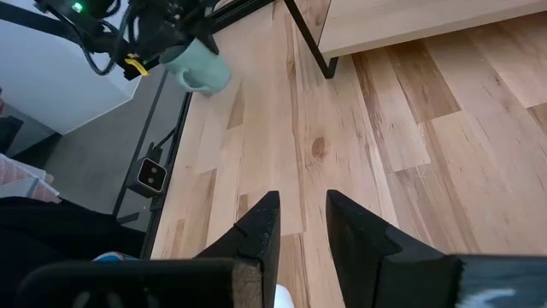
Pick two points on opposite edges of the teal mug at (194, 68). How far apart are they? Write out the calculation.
True size ≈ 8.4 cm
Edges: (179, 84), (211, 52)
Size in pixels = sqrt((211 - 179)^2 + (84 - 52)^2) = 45 px
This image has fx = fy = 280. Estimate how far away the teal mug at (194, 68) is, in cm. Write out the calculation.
Distance from the camera = focal length * true size / size in pixels = 280 * 8.4 / 45 = 52.3 cm
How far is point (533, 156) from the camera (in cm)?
22.6
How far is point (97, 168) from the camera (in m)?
2.493
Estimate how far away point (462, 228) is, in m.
0.223
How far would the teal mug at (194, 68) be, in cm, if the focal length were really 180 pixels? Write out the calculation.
Distance from the camera = focal length * true size / size in pixels = 180 * 8.4 / 45 = 33.6 cm
